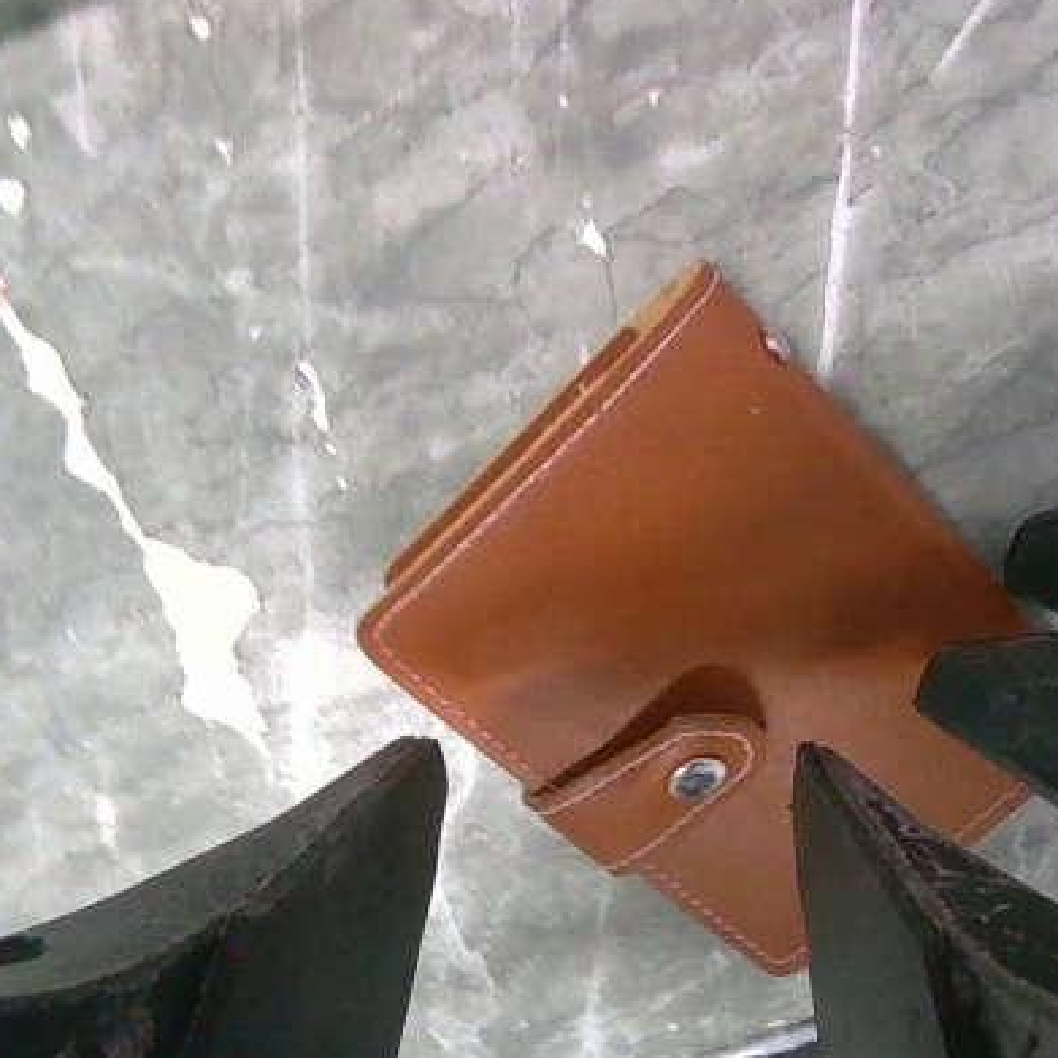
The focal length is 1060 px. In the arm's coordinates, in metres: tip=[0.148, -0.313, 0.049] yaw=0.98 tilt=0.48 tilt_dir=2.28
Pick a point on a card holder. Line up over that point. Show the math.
Card holder: pixel (694, 583)
Going straight down, the gripper lands at: (647, 697)
Offset right in the picture ≈ 0.007 m
Offset up in the picture ≈ 0.019 m
Picture right, in the arm's axes = (cos(yaw), sin(yaw)) = (cos(0.98), sin(0.98)) = (0.557, 0.830)
Picture up, in the arm's axes = (-sin(yaw), cos(yaw)) = (-0.830, 0.557)
Move = offset right × picture right + offset up × picture up = 0.007 × (0.557, 0.830) + 0.019 × (-0.830, 0.557) = (-0.012, 0.016) m
New position = tip + move = (0.148, -0.313) + (-0.012, 0.016) = (0.136, -0.297) m
Distance to move = √((-0.012)² + 0.016²) = 0.02000 m
Lined up before the move (within 0.02 m)? 0.02000 ≥ 0.02, so no
